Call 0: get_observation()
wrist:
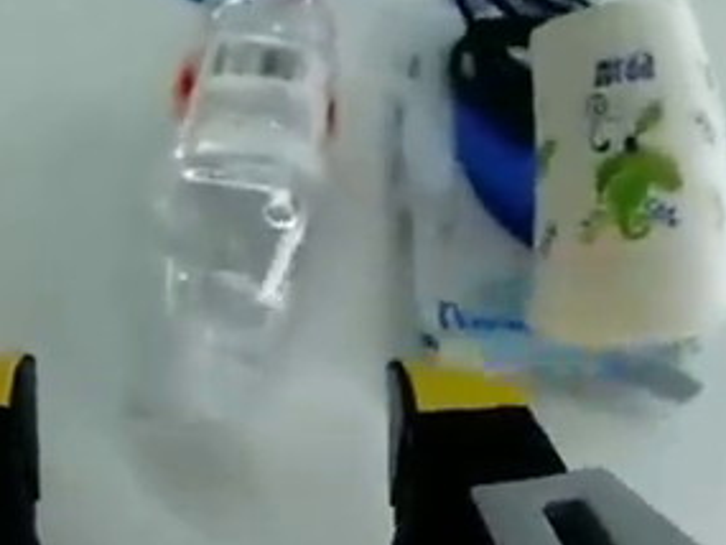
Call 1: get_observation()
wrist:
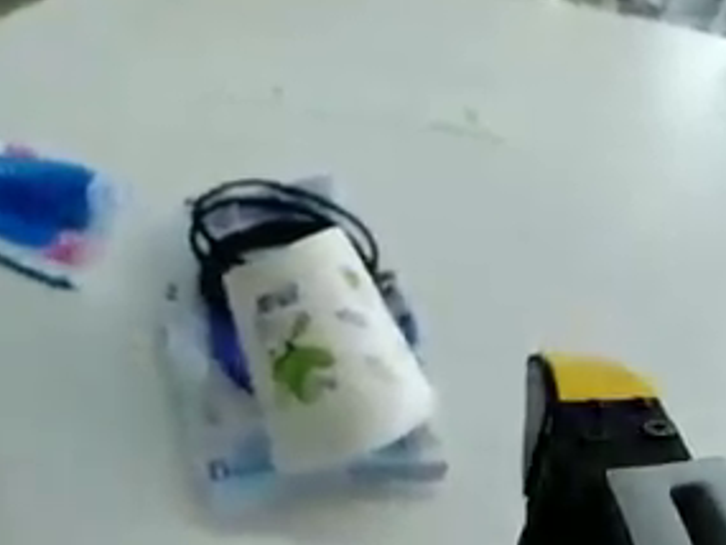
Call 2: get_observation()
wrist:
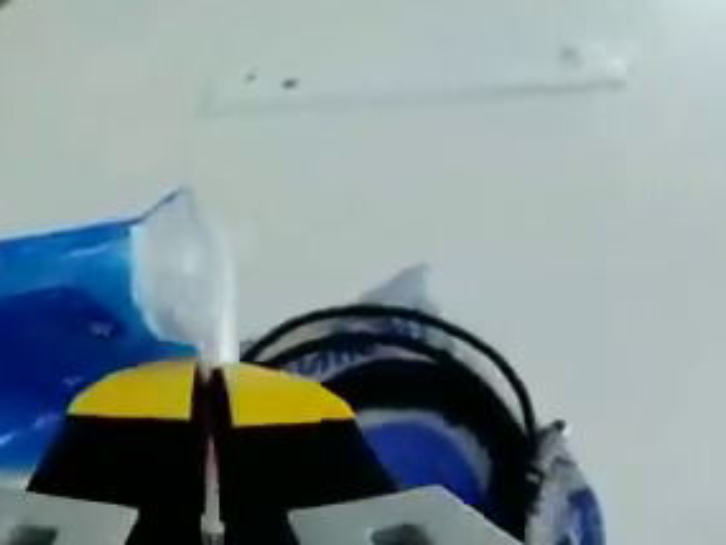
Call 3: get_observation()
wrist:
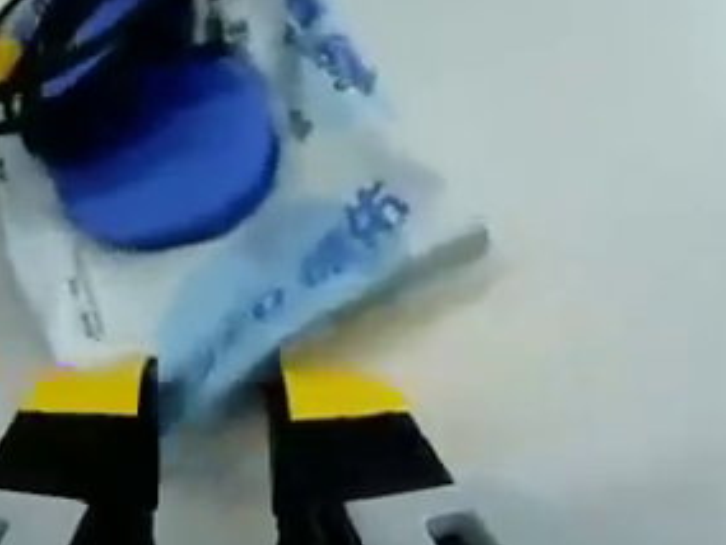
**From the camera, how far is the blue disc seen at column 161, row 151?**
14.1 centimetres

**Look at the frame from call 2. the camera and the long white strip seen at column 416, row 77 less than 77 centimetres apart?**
yes

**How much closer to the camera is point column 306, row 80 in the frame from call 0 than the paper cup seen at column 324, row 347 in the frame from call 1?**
3.9 centimetres

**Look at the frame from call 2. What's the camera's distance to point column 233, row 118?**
33.9 centimetres

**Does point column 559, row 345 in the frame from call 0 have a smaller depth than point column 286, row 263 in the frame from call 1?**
yes

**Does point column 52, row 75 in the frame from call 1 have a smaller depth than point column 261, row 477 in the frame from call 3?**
no

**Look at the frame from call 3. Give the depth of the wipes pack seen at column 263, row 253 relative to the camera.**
12.9 centimetres

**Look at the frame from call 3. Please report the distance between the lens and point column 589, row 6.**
12.1 centimetres

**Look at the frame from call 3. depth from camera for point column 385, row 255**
10.6 centimetres

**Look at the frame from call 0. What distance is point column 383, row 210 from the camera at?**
19.1 centimetres

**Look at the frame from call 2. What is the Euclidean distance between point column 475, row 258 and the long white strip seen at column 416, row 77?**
15.3 centimetres

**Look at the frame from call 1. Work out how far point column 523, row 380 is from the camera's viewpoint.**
28.5 centimetres

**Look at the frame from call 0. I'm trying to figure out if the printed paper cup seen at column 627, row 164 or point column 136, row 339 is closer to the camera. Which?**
the printed paper cup seen at column 627, row 164

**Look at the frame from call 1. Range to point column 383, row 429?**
18.6 centimetres

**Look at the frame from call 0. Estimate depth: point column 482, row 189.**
19.1 centimetres

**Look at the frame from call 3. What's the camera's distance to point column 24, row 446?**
7.3 centimetres

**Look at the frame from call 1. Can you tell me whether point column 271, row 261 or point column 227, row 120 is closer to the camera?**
point column 271, row 261

